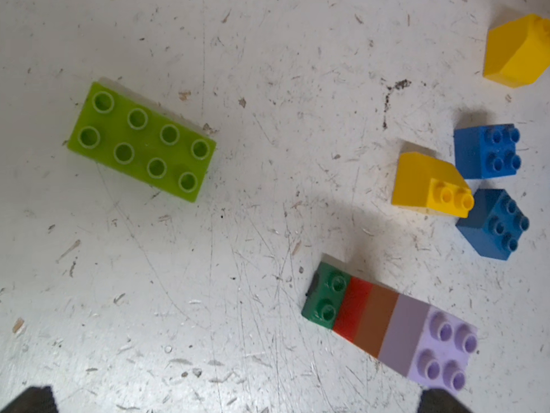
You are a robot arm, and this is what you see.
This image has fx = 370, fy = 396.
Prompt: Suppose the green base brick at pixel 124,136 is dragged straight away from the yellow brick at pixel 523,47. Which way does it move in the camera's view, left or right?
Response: left

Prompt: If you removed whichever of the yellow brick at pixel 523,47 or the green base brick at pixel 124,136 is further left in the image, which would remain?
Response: the yellow brick

